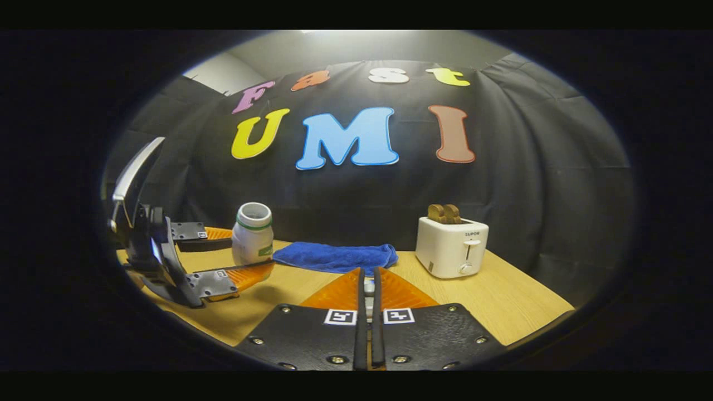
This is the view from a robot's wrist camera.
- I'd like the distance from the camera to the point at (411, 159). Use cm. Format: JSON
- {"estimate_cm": 56.5}
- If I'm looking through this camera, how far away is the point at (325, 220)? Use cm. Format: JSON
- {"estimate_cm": 64.2}
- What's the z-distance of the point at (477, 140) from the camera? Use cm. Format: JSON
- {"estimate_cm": 52.3}
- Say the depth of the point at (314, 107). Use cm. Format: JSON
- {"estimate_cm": 68.2}
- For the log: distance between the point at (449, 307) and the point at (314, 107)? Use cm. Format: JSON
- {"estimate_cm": 87.4}
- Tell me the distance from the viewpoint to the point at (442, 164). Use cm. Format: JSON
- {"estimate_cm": 55.0}
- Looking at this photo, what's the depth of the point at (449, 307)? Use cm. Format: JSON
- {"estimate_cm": 6.5}
